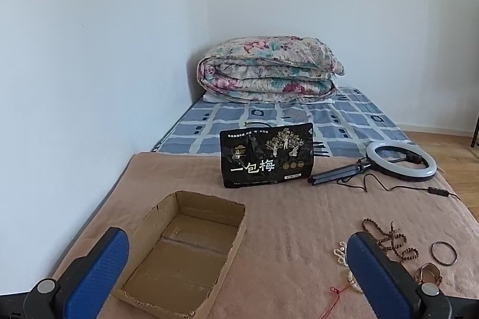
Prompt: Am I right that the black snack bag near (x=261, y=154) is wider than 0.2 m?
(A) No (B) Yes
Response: (A) No

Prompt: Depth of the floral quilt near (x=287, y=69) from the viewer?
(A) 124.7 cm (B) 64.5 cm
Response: (A) 124.7 cm

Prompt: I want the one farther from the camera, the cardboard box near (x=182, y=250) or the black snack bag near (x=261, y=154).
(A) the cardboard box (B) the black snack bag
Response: (B) the black snack bag

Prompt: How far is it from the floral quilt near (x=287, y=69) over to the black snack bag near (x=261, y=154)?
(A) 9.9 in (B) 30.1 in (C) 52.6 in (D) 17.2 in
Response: (B) 30.1 in

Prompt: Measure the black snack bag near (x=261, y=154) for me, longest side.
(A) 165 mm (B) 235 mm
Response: (B) 235 mm

